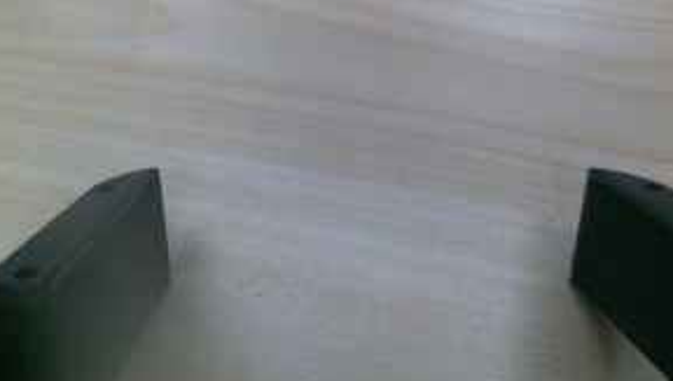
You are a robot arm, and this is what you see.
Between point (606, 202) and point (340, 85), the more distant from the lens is point (340, 85).
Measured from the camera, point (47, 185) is 11.6 centimeters away.
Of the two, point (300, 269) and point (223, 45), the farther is point (223, 45).
